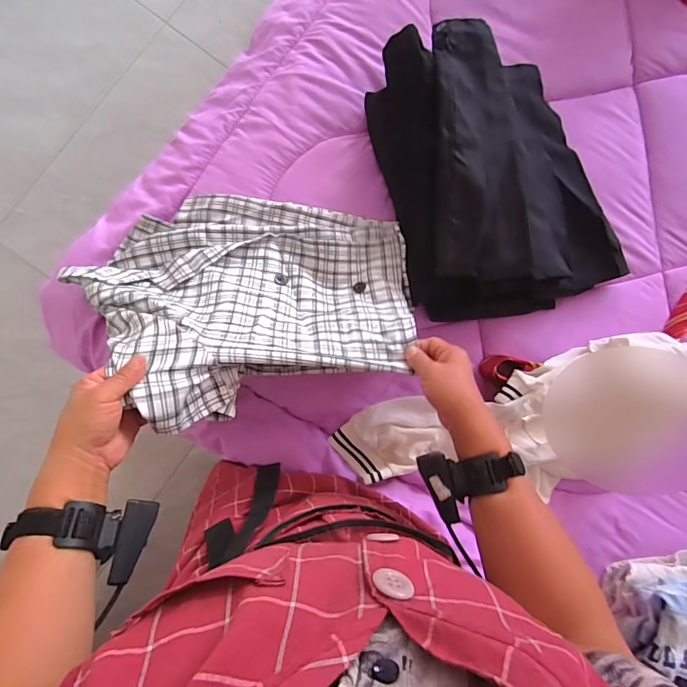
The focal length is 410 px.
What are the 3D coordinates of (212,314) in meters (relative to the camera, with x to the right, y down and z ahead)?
(-0.162, -0.036, 0.509)

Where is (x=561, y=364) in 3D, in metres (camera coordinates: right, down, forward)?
(0.324, 0.031, 0.615)

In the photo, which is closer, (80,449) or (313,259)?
(80,449)

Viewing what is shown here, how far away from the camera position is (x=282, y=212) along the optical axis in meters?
0.611

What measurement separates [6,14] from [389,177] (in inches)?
50.14

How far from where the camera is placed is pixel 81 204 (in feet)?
3.818

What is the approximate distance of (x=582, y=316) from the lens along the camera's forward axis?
66.8 cm

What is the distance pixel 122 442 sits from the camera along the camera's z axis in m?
0.398

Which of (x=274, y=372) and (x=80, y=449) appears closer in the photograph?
(x=80, y=449)

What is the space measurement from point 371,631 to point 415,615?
23mm

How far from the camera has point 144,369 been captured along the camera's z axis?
407mm

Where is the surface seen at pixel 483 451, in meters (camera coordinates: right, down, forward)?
(0.138, 0.105, 0.407)

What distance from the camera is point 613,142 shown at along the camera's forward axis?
2.254 ft

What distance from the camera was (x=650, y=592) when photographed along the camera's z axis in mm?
592

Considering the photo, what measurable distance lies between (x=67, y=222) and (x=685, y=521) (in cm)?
156.9

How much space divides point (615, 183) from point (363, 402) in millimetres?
562

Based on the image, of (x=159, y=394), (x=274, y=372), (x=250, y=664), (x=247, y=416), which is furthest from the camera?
(x=247, y=416)

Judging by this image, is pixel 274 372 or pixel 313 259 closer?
pixel 274 372

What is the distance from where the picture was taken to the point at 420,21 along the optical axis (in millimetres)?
648

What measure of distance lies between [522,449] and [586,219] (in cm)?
35.8

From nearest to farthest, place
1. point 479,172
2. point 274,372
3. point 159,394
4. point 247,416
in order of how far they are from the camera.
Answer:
point 159,394 → point 274,372 → point 479,172 → point 247,416

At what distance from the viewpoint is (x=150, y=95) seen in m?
1.162

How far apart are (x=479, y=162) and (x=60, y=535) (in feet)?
1.985
